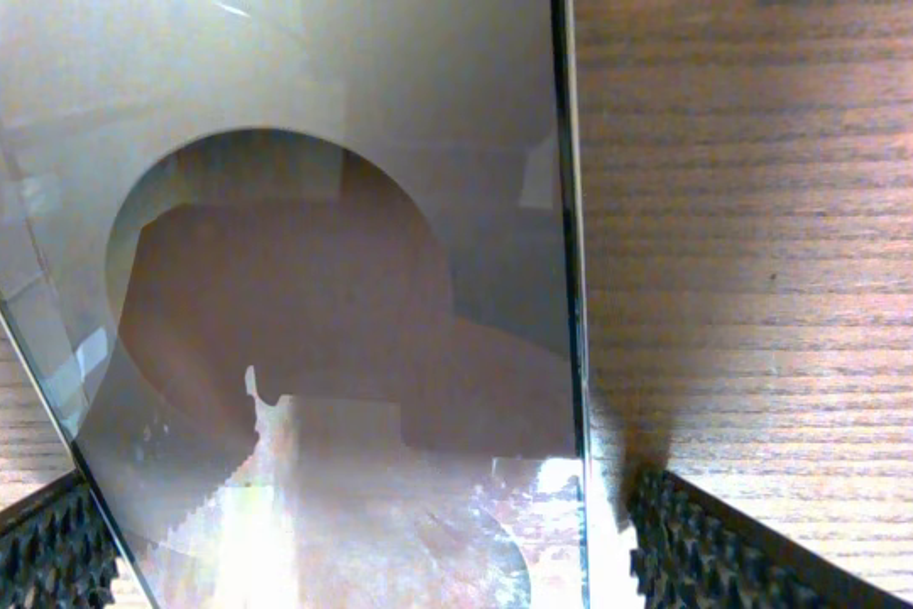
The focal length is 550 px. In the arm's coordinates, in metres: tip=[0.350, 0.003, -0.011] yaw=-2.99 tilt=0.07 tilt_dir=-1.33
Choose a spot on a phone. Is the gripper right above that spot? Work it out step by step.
Phone: at (320, 254)
Going straight down, the gripper lands at: (386, 499)
Error right in the image: about -0.009 m
Error up in the image: about 0.045 m
Image right, in the arm's axes = (cos(yaw), sin(yaw)) = (cos(-2.99), sin(-2.99)) = (-0.989, -0.151)
Image up, in the arm's axes = (-sin(yaw), cos(yaw)) = (0.151, -0.989)
Move = error right * image right + error up * image up = -0.009 * (-0.989, -0.151) + 0.045 * (0.151, -0.989) = (0.016, -0.043) m
New position = tip + move = (0.350, 0.003) + (0.016, -0.043) = (0.366, -0.040) m
Distance to move = sqrt(0.016^2 + (-0.043)^2) = 0.046 m
Lined up (within 0.02 m)? 0.046 >= 0.02, so no
